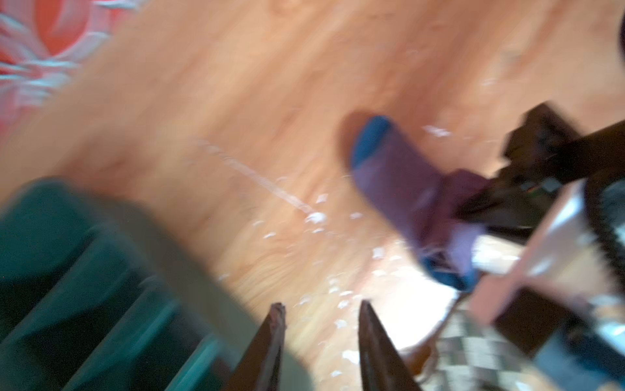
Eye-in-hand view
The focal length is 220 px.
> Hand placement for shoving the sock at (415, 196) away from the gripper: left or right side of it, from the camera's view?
left
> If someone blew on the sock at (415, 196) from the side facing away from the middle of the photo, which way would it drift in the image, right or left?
left
